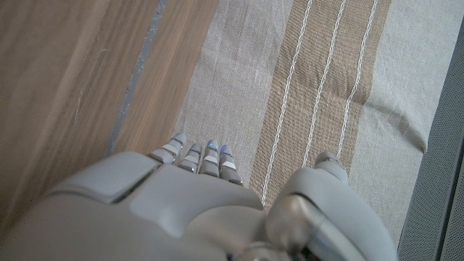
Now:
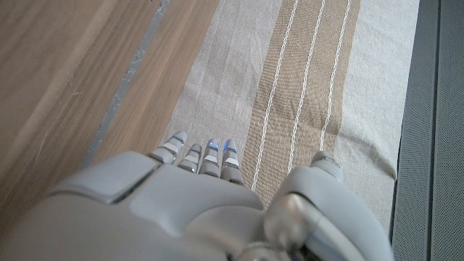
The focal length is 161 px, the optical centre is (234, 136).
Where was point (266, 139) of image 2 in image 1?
[286, 109]
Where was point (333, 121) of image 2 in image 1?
[361, 89]
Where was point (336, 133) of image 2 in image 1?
[364, 103]
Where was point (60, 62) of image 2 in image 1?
[86, 11]
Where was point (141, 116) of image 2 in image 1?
[163, 82]
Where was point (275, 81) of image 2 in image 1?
[298, 45]
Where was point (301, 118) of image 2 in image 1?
[326, 86]
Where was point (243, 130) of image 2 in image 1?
[262, 99]
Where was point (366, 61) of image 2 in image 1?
[408, 18]
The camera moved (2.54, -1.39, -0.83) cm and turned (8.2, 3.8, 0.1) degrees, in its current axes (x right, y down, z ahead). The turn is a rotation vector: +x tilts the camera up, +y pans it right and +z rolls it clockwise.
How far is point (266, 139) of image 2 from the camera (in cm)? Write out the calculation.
Same point in image 1: (286, 109)
Lens distortion: small
Corrected for the turn = (286, 109) rotated by (-8.2, -3.8, -0.1) degrees = (274, 133)
Parallax in x = 274 - 266 = 8 px, too small to triangulate
Depth ≈ 53.8 cm
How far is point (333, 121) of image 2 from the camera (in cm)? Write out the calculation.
Same point in image 1: (361, 89)
Lens distortion: small
Corrected for the turn = (361, 89) rotated by (-8.2, -3.8, -0.1) degrees = (341, 115)
Parallax in x = 341 - 333 = 8 px, too small to triangulate
Depth ≈ 57.7 cm
